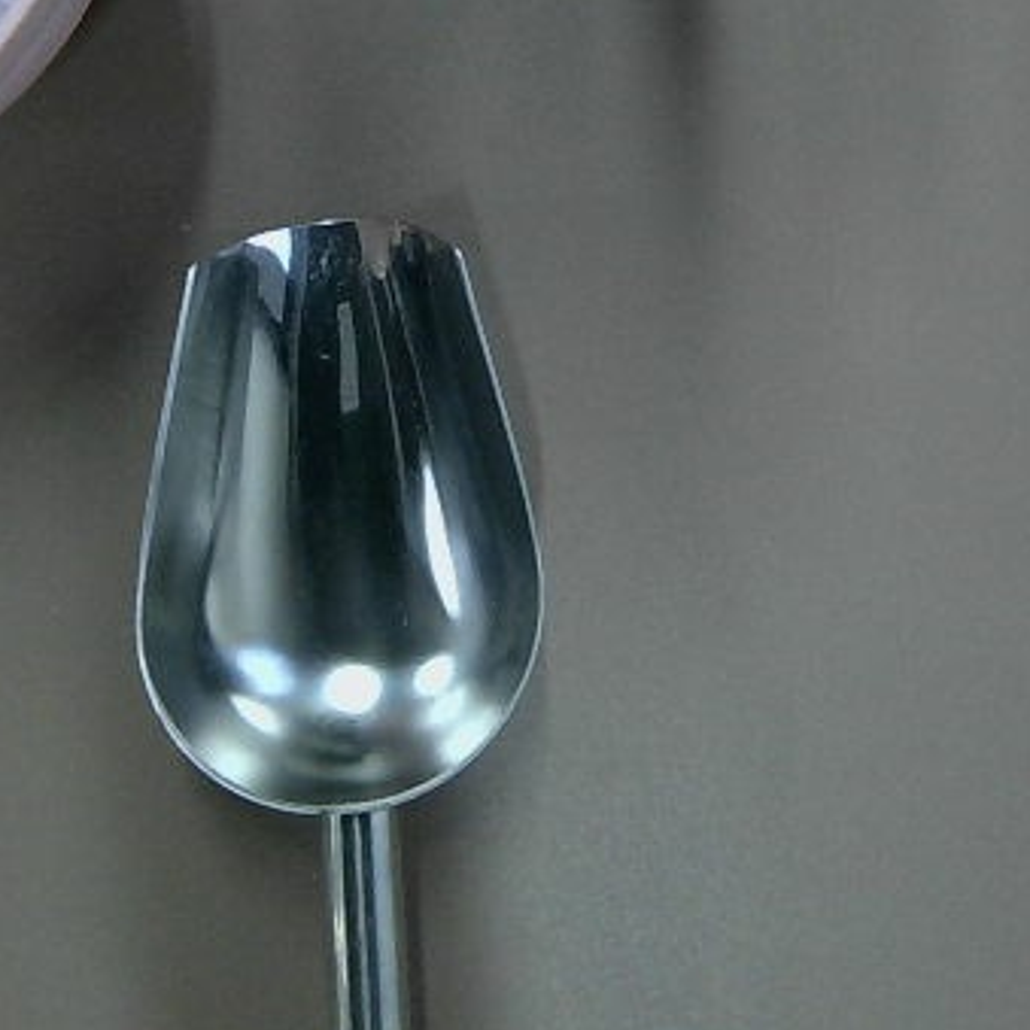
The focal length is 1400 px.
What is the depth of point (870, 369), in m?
0.386
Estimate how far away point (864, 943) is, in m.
0.382
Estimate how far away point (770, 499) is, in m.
0.385
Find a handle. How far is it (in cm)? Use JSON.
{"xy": [366, 894], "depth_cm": 33.3}
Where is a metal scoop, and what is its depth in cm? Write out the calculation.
Pixel: (338, 563)
Endpoints: (141, 642), (536, 642)
Span in pixels = 536 - 141 = 395 px
Actual span ≈ 9.6 cm
Distance from the camera = focal length · actual span / span in pixels = 1400 · 9.6 / 395 = 34.0 cm
